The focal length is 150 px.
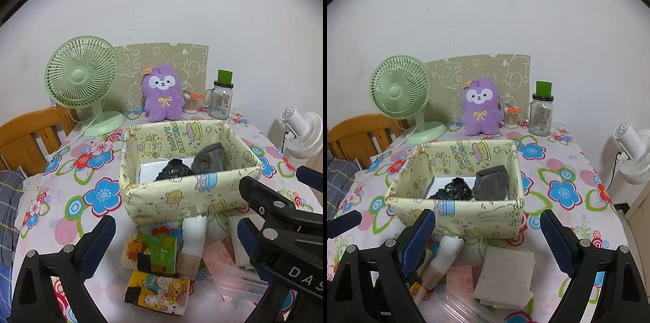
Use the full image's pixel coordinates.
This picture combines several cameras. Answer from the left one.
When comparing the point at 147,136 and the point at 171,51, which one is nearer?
the point at 147,136

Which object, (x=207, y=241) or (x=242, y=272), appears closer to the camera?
(x=242, y=272)

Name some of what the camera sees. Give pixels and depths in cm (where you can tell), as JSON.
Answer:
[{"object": "cotton-swab cup", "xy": [190, 104], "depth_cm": 54.5}, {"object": "white roll", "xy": [193, 236], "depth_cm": 19.3}, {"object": "wooden headboard", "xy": [22, 141]}, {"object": "yellow cartoon-print fabric box", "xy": [186, 198], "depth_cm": 18.0}, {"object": "pink pack", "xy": [218, 256], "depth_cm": 17.2}, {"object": "green desk fan", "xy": [82, 75], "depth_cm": 30.5}]

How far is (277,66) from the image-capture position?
48.2cm

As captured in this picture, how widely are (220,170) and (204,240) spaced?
128 mm

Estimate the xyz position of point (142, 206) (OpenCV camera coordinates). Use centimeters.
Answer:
(-2.3, 5.3, 17.4)

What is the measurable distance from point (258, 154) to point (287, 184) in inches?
4.84

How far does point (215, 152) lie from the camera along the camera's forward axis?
0.261m

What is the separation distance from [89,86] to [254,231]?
0.439 metres

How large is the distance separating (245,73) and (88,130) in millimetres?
680

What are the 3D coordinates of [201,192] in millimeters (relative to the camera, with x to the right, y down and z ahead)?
(48, 37, 176)

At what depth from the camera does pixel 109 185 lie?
30.0 cm

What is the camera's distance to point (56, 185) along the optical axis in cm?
30.4

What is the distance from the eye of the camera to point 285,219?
0.053m

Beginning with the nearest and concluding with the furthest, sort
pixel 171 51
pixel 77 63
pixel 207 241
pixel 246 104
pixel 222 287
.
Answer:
pixel 222 287 → pixel 207 241 → pixel 77 63 → pixel 171 51 → pixel 246 104

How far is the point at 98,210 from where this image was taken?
25.3cm

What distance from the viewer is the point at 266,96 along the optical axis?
594 millimetres

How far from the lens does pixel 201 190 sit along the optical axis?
0.174 metres
